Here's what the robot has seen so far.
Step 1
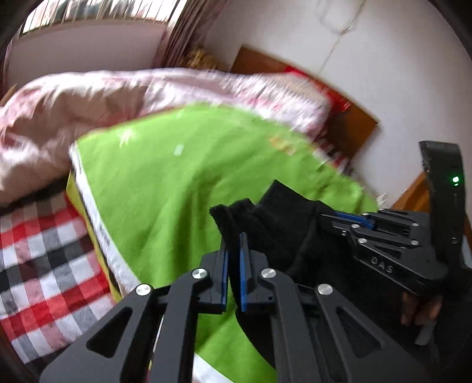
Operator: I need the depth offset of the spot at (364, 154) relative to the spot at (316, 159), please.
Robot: 89.6 cm
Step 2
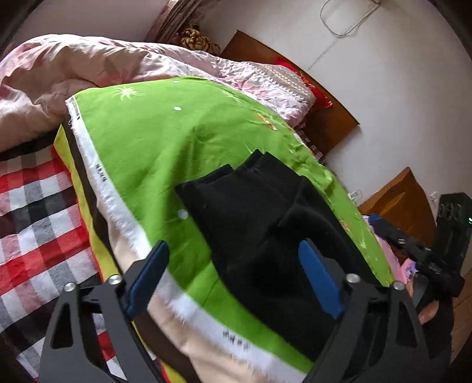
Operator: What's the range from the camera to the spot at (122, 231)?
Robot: 12.7 cm
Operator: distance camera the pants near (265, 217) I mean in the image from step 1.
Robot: 15.7 cm
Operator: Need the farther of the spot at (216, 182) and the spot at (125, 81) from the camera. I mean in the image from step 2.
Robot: The spot at (125, 81)
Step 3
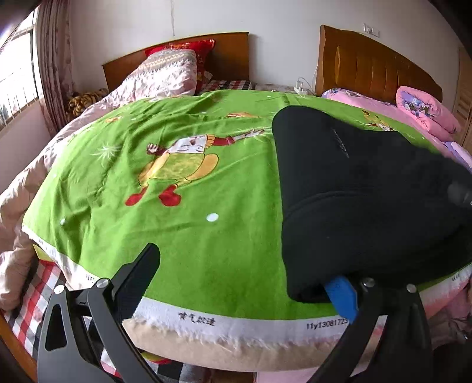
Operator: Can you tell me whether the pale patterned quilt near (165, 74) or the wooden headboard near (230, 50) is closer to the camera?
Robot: The pale patterned quilt
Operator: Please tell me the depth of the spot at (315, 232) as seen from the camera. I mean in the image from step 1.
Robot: 15.7 cm
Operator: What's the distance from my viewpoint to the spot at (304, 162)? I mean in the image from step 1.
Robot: 28.8 cm
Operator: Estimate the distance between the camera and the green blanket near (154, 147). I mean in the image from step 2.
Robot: 16.7 cm
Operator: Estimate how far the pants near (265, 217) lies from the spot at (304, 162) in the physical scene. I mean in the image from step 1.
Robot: 17.5 cm
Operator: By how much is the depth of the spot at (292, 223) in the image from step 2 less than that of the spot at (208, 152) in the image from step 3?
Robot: 6.8 cm
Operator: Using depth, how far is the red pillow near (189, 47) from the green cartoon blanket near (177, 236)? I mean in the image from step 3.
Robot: 146.0 cm
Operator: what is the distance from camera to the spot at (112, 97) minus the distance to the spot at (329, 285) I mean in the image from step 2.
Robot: 12.4 cm
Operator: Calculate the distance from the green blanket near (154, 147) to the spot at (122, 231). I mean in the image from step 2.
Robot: 8.8 cm
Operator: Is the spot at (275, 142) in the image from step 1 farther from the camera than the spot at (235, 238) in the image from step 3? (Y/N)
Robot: Y
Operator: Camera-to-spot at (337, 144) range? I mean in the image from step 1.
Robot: 130.7 cm
